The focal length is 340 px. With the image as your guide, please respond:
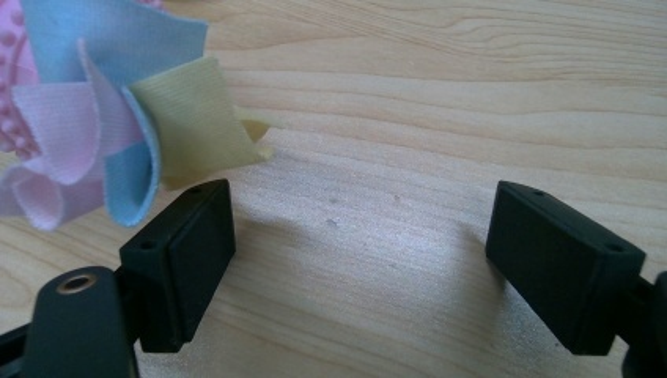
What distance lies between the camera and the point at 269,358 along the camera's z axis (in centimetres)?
8.8

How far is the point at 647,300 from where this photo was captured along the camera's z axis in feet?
0.18

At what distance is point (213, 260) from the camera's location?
79 mm

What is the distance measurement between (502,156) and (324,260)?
71 mm

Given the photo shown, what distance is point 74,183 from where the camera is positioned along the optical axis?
0.05 m

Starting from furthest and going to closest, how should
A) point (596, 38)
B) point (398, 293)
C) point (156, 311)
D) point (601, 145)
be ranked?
point (596, 38)
point (601, 145)
point (398, 293)
point (156, 311)

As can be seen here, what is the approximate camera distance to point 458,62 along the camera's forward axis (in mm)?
138

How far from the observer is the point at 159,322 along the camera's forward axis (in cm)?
6.1

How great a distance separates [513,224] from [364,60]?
89 millimetres

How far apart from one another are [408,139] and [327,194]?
0.117ft

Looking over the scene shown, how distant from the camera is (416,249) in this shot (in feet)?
0.34

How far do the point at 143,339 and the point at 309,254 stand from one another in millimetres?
49

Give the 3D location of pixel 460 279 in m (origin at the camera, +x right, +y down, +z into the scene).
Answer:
(0.036, 0.026, 0.098)

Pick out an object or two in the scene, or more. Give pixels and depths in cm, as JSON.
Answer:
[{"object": "ribbons", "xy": [118, 142], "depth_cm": 5.1}]

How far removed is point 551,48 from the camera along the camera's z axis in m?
0.14

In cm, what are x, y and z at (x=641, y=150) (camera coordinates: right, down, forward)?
(10.8, -1.3, 11.9)

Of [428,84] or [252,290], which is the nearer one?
[252,290]

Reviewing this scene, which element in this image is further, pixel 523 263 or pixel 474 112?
pixel 474 112
